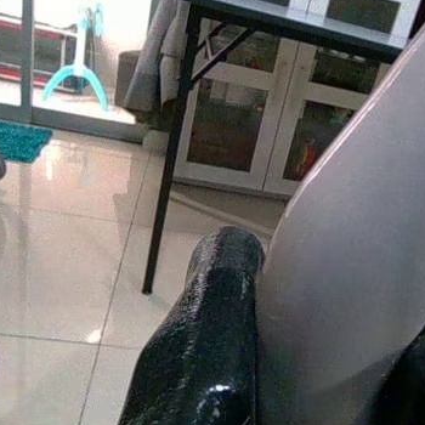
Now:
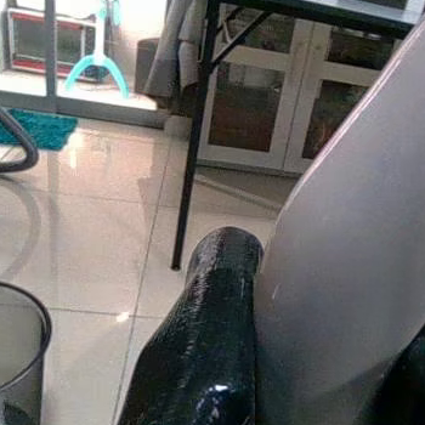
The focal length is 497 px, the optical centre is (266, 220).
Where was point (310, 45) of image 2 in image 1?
[294, 65]
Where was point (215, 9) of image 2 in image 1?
[196, 24]
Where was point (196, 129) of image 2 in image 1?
[172, 145]
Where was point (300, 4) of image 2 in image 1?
[286, 22]
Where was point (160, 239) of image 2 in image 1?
[133, 260]
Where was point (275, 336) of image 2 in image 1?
on the gripper
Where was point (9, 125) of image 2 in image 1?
out of view
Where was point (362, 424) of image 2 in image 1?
on the gripper
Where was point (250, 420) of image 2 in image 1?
on the gripper
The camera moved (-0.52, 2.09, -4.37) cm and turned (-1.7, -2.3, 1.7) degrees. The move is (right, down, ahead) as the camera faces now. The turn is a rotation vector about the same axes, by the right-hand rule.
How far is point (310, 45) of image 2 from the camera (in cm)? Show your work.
In image 1: (294, 65)
Lens distortion: small
With the camera's turn undone = (294, 65) rotated by (1.7, 2.3, -1.7) degrees = (310, 47)
Shift in y = 47 - 45 = 2 px, too small to triangulate
Depth ≈ 146.7 cm
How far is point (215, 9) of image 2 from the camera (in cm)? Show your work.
In image 1: (196, 24)
Lens distortion: small
With the camera's turn undone = (196, 24) rotated by (1.7, 2.3, -1.7) degrees = (209, 10)
Shift in x = 209 - 215 = -6 px, too small to triangulate
Depth ≈ 92.8 cm
